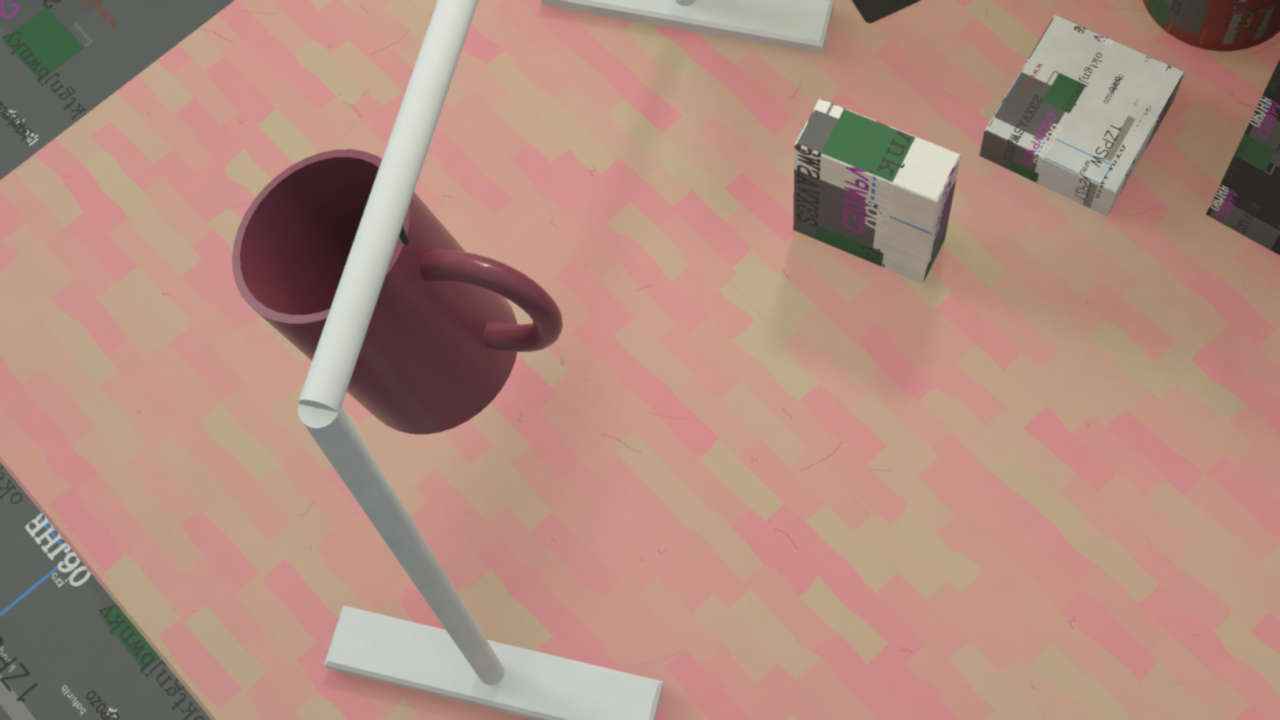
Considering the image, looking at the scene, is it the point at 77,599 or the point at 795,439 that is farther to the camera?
the point at 77,599

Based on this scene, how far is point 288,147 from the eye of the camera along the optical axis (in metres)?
0.982

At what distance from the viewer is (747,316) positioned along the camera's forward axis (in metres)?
0.924

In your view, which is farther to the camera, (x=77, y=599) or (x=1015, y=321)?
(x=77, y=599)

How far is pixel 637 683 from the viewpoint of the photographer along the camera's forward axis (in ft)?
2.762

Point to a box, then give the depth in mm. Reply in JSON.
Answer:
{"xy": [1081, 114], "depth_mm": 924}

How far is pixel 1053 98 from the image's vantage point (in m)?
0.929

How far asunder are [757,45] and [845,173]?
0.157 meters

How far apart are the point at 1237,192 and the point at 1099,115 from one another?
8.0 cm

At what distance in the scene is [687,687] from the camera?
0.851m

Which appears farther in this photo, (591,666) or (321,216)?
(591,666)

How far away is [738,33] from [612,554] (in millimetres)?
300

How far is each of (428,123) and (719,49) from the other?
0.450 m

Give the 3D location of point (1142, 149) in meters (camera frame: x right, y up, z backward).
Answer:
(0.258, 0.108, -0.921)

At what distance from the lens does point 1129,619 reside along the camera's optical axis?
84.9 cm

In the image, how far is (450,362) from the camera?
62.4 centimetres

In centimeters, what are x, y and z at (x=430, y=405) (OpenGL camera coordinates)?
(-7.4, -1.6, -63.6)

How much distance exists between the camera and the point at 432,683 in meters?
0.849
